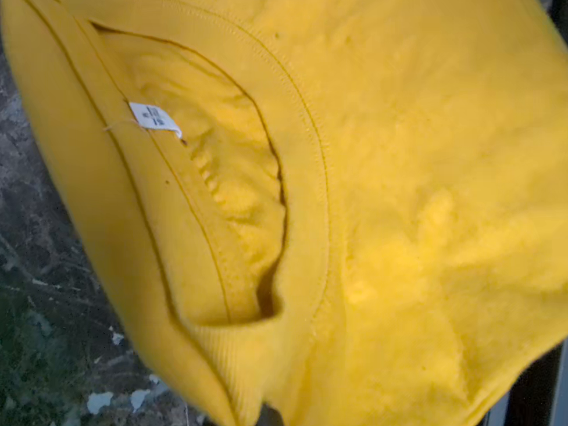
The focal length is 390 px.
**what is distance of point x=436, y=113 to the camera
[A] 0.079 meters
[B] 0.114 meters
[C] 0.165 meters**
[C]

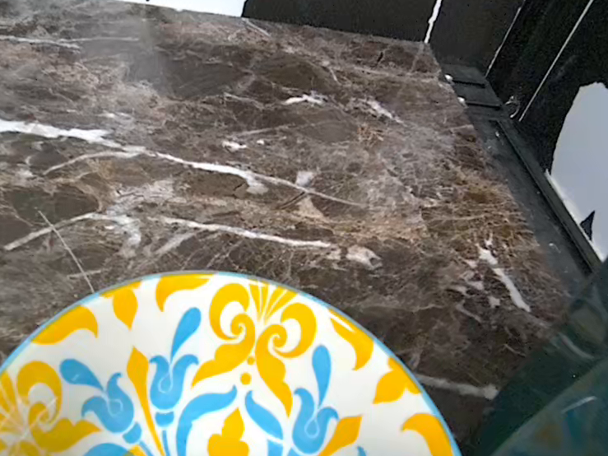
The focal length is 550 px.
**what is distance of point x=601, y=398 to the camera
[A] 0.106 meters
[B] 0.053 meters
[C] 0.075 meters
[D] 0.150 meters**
[A]

